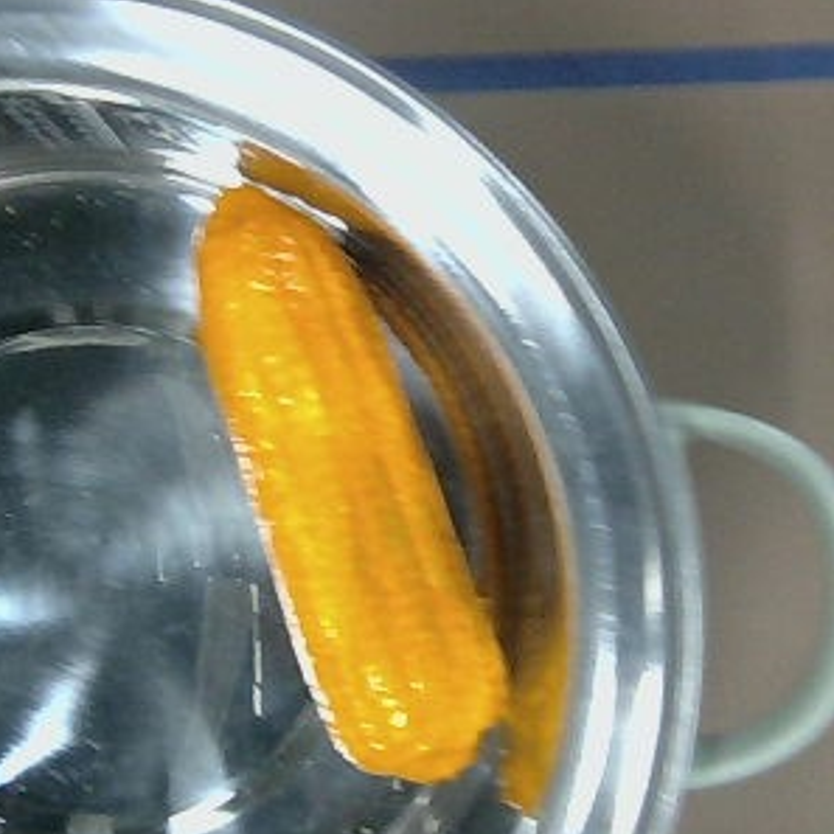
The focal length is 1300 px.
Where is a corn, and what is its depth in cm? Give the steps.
Position in the image: (394, 644)
Opposite edges: (230, 189), (444, 778)
Span in the image = sqrt((444 - 230)^2 + (778 - 189)^2) = 627 px
True span ≈ 13.1 cm
Distance from the camera = focal length * true span / span in the image = 1300 * 13.1 / 627 = 27.2 cm
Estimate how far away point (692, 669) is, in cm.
22.3
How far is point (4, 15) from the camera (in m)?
0.219
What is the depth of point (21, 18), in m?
0.219
